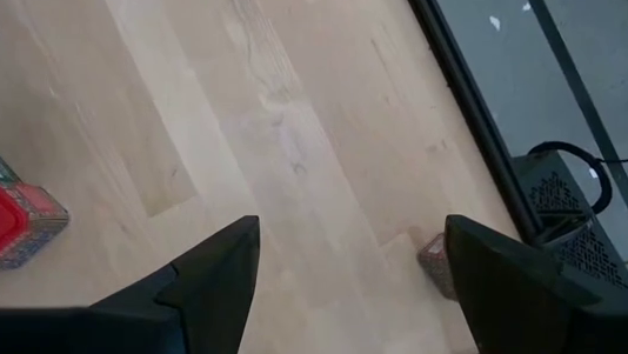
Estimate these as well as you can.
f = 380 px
The z-distance from the camera to the spot at (325, 229) is 15.2 inches.
The distance from the camera to the spot at (95, 85) comes out to 13.8 inches.
Measured from the camera, the spot at (455, 119) is 16.9 inches away.
From the lens, the spot at (546, 251) is about 16.2 inches away.
